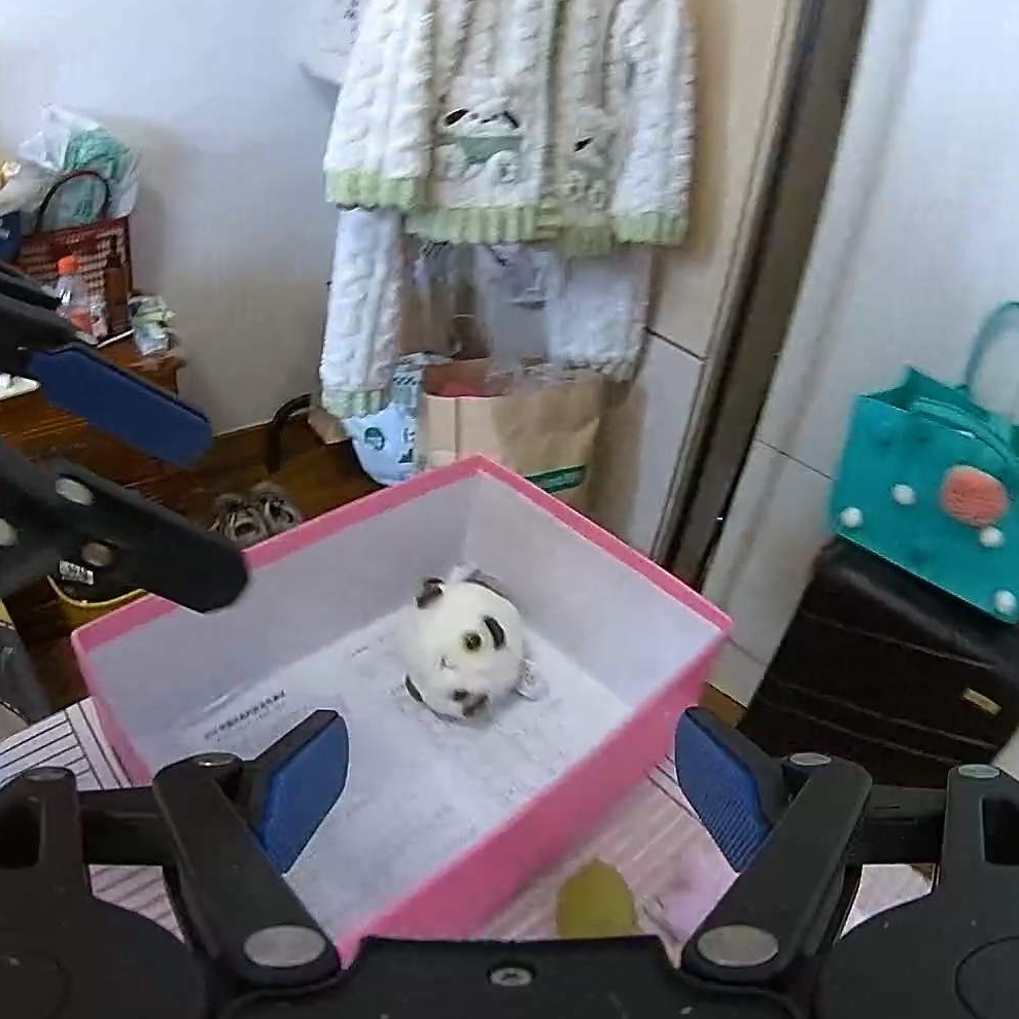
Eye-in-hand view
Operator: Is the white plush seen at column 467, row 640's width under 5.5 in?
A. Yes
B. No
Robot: A
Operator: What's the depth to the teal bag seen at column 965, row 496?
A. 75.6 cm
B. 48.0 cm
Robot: A
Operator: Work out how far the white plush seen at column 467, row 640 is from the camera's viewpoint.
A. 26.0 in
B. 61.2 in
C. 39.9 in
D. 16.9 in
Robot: D
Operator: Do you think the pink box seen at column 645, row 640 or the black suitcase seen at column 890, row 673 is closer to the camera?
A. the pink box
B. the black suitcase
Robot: A
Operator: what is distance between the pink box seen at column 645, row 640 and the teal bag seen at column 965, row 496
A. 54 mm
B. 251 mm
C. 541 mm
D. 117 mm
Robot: C
